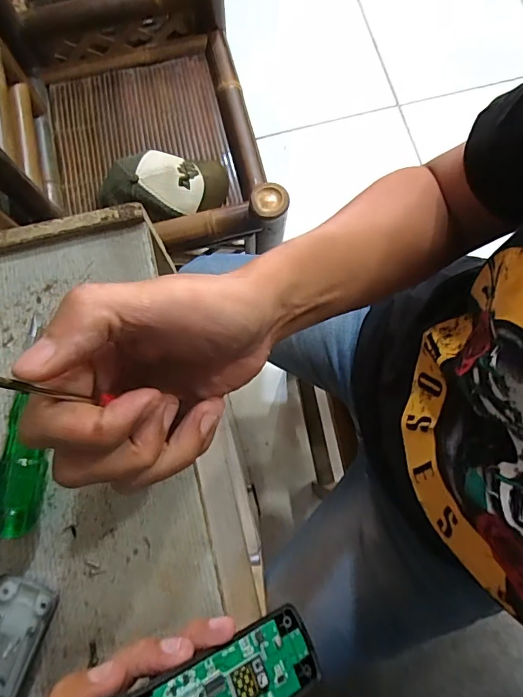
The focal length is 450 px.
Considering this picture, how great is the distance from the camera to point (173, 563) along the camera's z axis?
268mm

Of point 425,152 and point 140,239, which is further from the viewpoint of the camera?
point 425,152

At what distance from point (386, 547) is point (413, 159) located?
3.712ft

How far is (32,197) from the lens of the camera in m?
0.756

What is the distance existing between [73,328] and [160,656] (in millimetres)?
165

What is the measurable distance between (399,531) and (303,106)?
1.762 metres

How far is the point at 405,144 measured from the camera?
4.187ft

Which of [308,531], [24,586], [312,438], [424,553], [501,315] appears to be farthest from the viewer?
[312,438]

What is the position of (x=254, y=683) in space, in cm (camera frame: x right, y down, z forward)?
(-0.5, 15.1, 23.1)

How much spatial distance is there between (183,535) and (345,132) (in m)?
1.239

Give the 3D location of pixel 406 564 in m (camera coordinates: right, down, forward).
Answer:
(0.160, 0.236, 0.554)

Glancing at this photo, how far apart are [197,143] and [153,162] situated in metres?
0.154

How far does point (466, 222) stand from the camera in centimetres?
36.2

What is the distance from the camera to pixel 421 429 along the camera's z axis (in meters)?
0.396

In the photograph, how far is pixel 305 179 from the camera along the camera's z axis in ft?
4.208

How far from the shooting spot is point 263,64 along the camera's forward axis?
1700 mm

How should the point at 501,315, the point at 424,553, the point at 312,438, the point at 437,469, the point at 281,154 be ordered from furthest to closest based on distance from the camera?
the point at 281,154 → the point at 312,438 → the point at 424,553 → the point at 437,469 → the point at 501,315

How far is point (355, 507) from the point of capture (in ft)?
1.946

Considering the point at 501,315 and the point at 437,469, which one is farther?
the point at 437,469

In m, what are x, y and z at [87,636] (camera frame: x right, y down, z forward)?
(-0.096, 0.153, 0.263)

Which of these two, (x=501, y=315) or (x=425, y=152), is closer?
(x=501, y=315)

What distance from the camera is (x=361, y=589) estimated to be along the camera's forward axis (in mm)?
565

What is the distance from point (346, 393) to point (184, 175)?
1.582 feet
